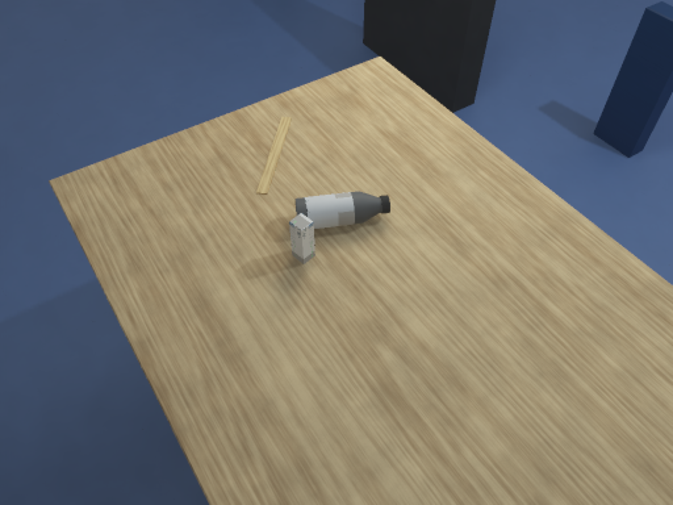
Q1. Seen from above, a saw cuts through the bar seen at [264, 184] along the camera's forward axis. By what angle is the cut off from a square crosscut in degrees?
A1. approximately 81 degrees

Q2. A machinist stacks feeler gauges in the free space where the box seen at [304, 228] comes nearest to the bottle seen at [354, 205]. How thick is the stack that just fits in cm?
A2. approximately 2.1 centimetres

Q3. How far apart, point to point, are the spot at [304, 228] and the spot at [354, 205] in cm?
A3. approximately 11.2 centimetres

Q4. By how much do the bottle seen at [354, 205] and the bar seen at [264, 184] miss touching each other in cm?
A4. approximately 7.2 centimetres

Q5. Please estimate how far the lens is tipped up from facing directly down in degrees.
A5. approximately 40 degrees

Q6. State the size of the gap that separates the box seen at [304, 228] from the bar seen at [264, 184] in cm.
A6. approximately 13.6 centimetres

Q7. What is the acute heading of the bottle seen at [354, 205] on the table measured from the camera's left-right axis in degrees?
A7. approximately 9 degrees

